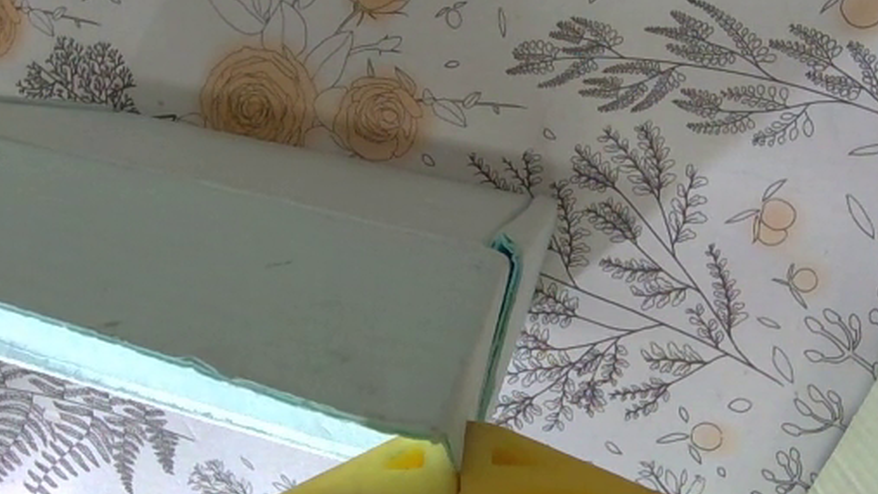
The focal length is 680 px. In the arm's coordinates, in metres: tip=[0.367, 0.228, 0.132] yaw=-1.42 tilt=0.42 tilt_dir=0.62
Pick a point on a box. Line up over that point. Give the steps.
Box: pixel (326, 304)
Where the gripper would land: (528, 295)
Gap right in the picture ≈ -0.017 m
Gap up in the picture ≈ 0.023 m
Picture right, in the arm's axes = (cos(yaw), sin(yaw)) = (cos(-1.42), sin(-1.42)) = (0.150, -0.989)
Picture up, in the arm's axes = (-sin(yaw), cos(yaw)) = (0.989, 0.150)
Move = gap right × picture right + gap up × picture up = -0.017 × (0.150, -0.989) + 0.023 × (0.989, 0.150) = (0.020, 0.020) m
Target = tip + move = (0.367, 0.228) + (0.020, 0.020) = (0.387, 0.248) m
Length of the move = √(0.020² + 0.020²) = 0.028 m
Already lined up (within 0.02 m)? 0.028 ≥ 0.02, so no
